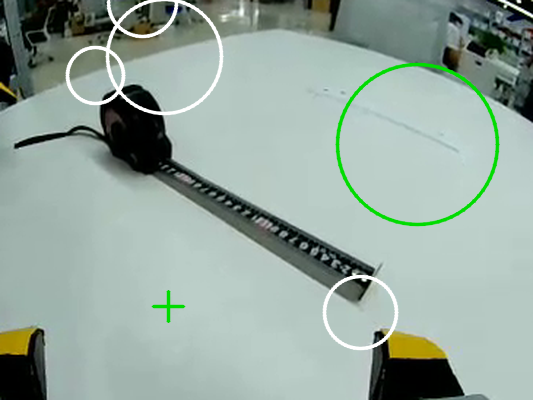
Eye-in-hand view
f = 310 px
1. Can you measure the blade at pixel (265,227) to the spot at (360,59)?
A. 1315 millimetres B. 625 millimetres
B
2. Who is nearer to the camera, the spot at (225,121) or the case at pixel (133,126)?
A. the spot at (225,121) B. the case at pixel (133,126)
B
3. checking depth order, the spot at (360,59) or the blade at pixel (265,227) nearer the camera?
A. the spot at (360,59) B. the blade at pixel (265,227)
B
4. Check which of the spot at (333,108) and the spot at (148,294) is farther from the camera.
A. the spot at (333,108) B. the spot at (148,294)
A
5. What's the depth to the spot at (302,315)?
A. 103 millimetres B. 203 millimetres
B
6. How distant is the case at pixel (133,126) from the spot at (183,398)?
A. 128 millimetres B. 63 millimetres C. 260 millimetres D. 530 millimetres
C
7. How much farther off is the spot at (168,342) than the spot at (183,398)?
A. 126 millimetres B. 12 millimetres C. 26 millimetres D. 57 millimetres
C
